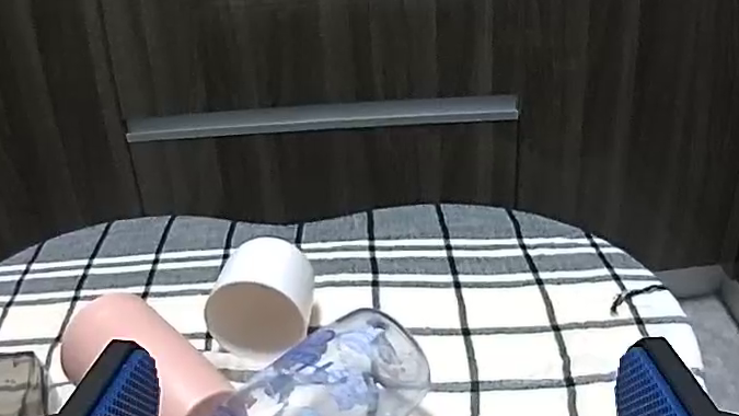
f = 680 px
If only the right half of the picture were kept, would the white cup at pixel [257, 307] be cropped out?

Yes.

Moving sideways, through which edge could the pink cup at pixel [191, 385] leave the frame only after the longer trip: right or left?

Right.

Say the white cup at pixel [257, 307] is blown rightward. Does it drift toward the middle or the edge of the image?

The middle.

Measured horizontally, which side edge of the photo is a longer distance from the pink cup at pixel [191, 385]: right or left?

Right.

